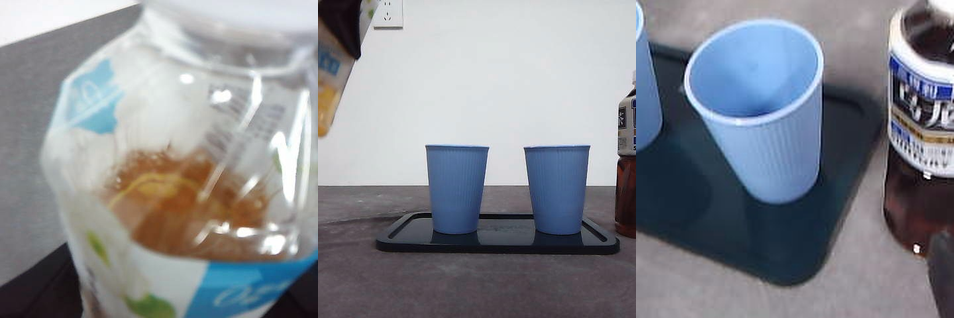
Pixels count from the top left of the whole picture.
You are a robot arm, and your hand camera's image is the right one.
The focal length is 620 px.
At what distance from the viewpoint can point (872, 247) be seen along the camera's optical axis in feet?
1.357

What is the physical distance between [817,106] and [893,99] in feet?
0.234

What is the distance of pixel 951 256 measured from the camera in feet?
0.386

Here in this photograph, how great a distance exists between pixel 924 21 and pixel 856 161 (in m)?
0.181

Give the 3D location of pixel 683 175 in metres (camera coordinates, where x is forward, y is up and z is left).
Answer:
(0.451, -0.013, 0.080)

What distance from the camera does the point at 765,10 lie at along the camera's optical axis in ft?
1.796

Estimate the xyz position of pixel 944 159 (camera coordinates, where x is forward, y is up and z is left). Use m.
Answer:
(0.313, 0.001, -0.071)

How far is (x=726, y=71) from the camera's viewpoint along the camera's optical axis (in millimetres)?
401

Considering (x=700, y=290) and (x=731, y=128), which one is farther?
(x=700, y=290)

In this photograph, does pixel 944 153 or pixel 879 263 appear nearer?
pixel 944 153

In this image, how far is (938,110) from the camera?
11.24 inches

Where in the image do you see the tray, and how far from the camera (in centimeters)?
[675, 192], 44.4 centimeters

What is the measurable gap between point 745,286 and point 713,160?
99 mm

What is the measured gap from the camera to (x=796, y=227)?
1.380 ft

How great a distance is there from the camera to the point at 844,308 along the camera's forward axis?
15.48 inches

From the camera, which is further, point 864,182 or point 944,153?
point 864,182

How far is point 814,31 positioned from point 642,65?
0.170 m

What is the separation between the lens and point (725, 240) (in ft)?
1.374
